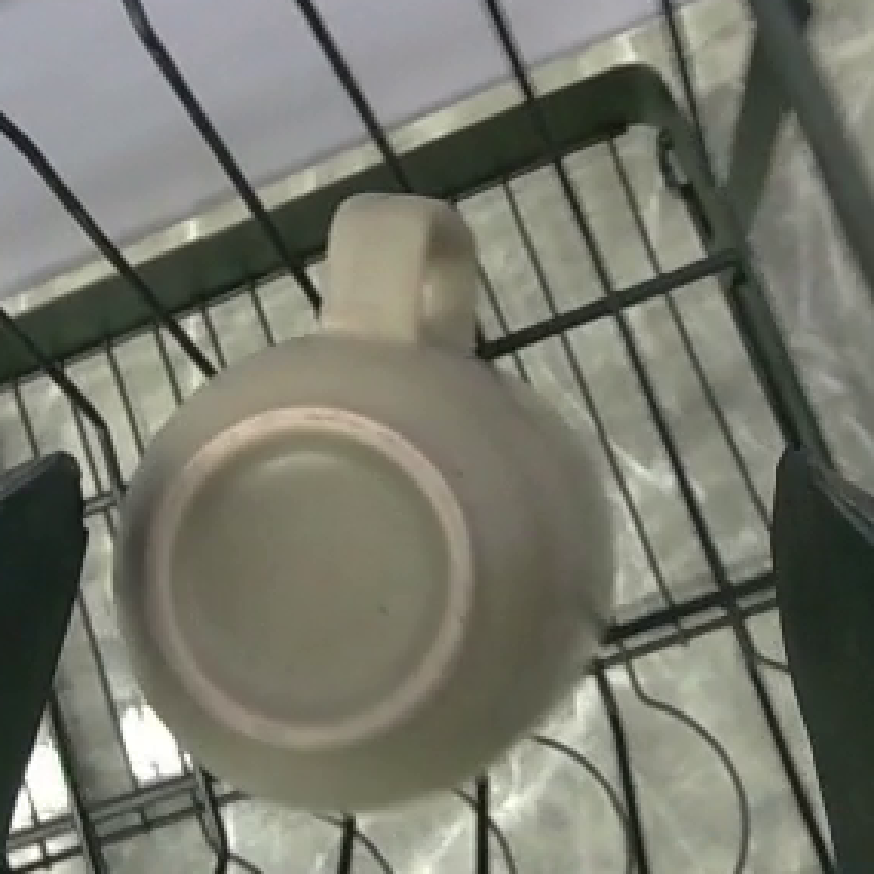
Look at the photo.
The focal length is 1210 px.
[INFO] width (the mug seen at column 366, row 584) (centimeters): 6
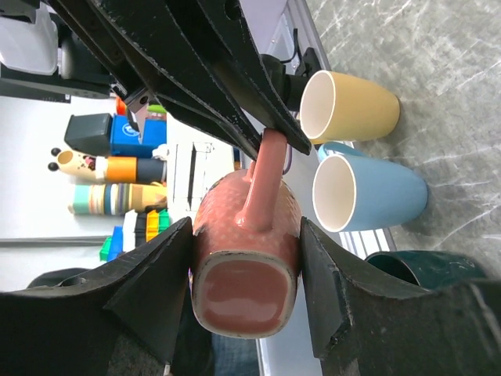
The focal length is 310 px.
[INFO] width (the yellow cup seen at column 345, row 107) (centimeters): 7
